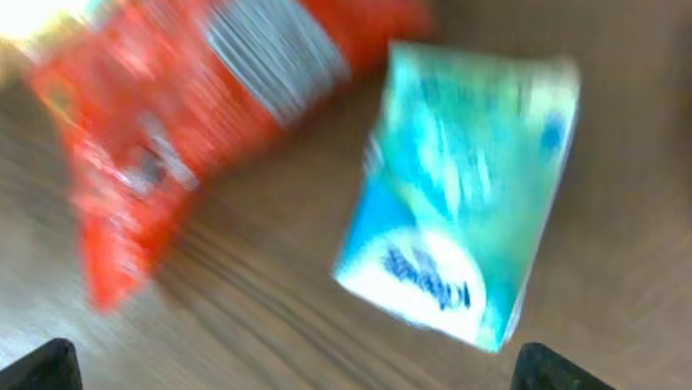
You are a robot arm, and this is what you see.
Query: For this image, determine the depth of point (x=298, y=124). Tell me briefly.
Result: Point (x=298, y=124) appears at a camera distance of 8.0 inches.
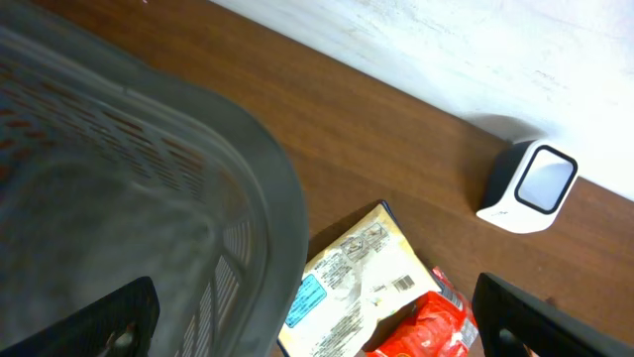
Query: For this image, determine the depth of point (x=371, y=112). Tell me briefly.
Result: Point (x=371, y=112) appears at a camera distance of 19.0 inches.
